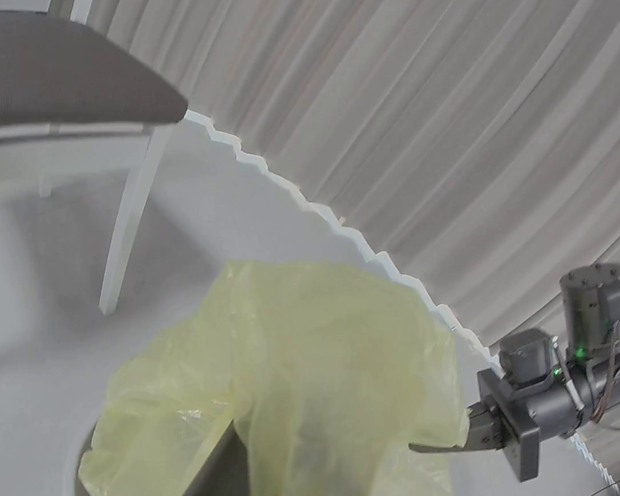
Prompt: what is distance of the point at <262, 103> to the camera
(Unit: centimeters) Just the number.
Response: 123.2

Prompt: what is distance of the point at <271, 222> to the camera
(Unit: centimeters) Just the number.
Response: 109.3

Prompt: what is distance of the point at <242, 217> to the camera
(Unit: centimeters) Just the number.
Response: 100.0

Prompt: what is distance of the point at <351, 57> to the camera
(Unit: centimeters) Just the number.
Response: 106.5

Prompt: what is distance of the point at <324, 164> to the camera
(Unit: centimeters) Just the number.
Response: 127.9

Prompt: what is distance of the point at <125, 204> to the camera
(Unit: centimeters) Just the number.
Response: 35.2

